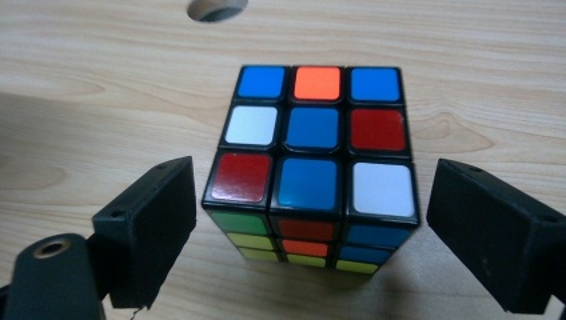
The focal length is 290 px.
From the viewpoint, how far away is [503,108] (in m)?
0.151

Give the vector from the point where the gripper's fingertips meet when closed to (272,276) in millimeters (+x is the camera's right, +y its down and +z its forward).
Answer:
(-13, 41, 6)

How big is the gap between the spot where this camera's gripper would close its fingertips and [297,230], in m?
0.034

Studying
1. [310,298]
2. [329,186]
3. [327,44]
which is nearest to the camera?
[329,186]

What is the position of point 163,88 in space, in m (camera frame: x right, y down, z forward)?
(-0.077, -0.046, 0.186)

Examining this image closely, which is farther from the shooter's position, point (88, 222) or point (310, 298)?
point (88, 222)

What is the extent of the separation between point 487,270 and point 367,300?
0.166 feet

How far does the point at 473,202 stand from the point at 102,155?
175mm

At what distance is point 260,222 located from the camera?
8.0 cm

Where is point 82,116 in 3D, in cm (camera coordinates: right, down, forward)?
(-12.5, -2.7, 18.0)

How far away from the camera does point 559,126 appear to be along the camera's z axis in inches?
5.61

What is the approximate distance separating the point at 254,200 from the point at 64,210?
4.90 inches

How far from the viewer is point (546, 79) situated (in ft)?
0.521

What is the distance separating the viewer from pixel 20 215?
0.146m

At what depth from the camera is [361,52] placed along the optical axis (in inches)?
7.31

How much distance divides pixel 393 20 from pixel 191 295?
207 mm

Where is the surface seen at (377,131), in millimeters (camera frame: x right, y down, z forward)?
(27, -8, 83)

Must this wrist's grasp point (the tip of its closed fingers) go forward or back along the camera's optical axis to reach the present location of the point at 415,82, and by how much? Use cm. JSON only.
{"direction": "forward", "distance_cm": 5.5}

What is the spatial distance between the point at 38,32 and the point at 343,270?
298 mm

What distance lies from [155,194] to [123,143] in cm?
11.4

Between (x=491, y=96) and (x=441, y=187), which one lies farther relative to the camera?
(x=491, y=96)

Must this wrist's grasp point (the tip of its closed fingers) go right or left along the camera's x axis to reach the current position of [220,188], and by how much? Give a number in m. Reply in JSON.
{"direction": "left", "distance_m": 0.025}

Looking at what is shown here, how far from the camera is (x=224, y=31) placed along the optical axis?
0.697 ft

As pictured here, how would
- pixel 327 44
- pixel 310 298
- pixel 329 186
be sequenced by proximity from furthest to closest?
pixel 327 44
pixel 310 298
pixel 329 186

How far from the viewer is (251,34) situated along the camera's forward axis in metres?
0.208

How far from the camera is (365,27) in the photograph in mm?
199
